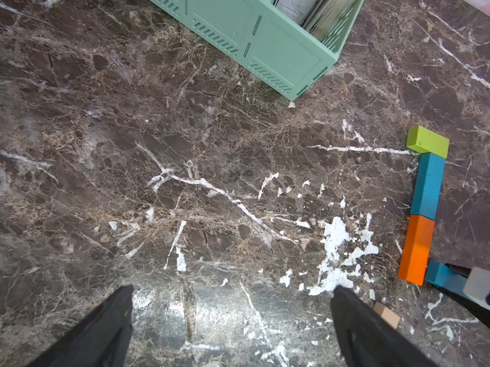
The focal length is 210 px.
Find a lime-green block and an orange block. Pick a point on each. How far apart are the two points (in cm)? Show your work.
Lime-green block: at (423, 141), depth ≈ 30.6 cm
Orange block: at (417, 244), depth ≈ 29.3 cm
Gap in the image plane ≈ 14.0 cm
Depth gap = 30.6 − 29.3 = 1.3 cm
Distance = √(gap in the image plane² + depth gap²) = √(14.0² + 1.3²) = 14.1 cm
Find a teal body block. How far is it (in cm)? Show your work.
Location: (430, 174)
Edges: (422, 215), (433, 154)
Apparent size = √((433 − 422)² + (215 − 154)²) = 62 px
Actual size ≈ 8.9 cm
Distance = focal length × actual size / apparent size = 210 × 8.9 / 62 = 30.1 cm
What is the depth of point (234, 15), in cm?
21.2
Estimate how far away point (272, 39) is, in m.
0.213
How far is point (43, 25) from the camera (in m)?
0.229
